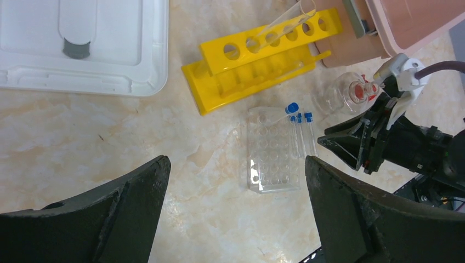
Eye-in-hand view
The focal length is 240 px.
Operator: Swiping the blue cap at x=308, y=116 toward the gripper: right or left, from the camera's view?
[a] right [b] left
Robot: b
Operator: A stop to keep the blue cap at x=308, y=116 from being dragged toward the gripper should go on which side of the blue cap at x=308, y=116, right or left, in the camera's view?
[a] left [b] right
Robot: a
